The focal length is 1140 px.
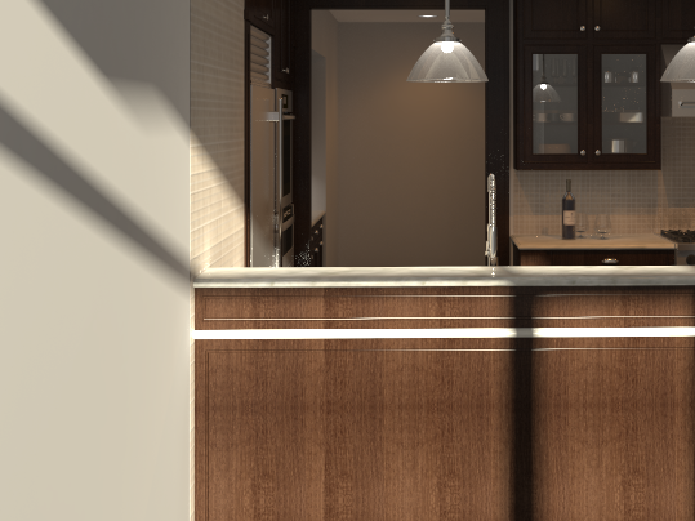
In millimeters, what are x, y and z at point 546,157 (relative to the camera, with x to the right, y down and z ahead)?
(1237, -632, 7024)

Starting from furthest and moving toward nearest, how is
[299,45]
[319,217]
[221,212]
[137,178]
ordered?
[319,217], [299,45], [221,212], [137,178]

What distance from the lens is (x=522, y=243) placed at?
688 centimetres

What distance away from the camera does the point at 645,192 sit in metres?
7.31

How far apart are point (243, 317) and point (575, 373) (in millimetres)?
1215

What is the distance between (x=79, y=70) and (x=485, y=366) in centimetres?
202

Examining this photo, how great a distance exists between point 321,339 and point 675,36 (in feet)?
12.5

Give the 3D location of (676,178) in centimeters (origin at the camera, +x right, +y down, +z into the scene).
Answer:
(214, -52, 729)

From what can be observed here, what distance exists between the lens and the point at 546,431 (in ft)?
13.7

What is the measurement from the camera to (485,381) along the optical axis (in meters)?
4.18

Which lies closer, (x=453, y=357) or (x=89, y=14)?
(x=89, y=14)

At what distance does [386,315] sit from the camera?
13.7ft

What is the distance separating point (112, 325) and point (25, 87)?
35.7 inches

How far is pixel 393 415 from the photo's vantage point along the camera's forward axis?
4.21 m

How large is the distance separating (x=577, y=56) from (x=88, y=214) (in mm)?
4733

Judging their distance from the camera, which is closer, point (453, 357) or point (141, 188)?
point (141, 188)

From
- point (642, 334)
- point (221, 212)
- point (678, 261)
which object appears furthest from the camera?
point (678, 261)

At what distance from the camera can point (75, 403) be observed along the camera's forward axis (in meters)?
2.79

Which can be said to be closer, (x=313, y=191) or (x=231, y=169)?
(x=231, y=169)

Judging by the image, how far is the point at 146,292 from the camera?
3461mm

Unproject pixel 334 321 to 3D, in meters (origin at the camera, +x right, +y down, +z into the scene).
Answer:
(-0.04, 0.22, 4.17)

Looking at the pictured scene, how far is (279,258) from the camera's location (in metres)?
6.40

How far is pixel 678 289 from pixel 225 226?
6.13 ft
